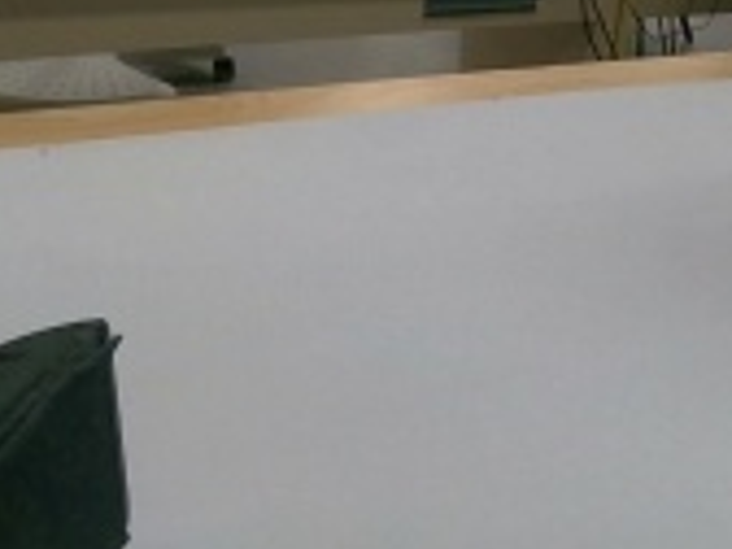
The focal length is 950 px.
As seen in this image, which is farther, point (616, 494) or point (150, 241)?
point (150, 241)

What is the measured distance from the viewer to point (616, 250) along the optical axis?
336mm

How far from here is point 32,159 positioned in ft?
1.277

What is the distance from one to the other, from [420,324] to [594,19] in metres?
1.503

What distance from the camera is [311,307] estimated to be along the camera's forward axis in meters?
0.299

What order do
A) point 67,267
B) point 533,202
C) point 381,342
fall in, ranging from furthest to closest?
point 533,202 > point 67,267 > point 381,342

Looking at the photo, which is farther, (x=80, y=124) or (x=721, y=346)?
(x=80, y=124)

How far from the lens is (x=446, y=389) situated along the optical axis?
0.862 ft

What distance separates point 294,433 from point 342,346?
0.042m

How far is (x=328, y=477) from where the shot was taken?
23.2cm

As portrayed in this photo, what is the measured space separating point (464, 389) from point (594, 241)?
107 millimetres

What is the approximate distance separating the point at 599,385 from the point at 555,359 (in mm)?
17

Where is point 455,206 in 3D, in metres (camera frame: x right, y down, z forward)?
(0.035, -0.026, 0.363)

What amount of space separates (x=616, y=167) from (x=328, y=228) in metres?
0.135

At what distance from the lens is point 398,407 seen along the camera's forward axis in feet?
0.840

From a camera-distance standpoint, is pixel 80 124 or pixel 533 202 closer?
pixel 533 202

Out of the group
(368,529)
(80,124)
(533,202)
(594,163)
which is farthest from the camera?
(80,124)

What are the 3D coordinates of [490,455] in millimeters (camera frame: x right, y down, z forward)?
(32, 46, 239)

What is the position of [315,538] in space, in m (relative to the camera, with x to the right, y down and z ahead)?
(-0.011, 0.060, 0.214)

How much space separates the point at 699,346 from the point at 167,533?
0.545 ft

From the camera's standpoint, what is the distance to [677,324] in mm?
294

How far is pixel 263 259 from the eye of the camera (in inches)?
12.77

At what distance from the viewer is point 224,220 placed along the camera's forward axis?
34.9cm
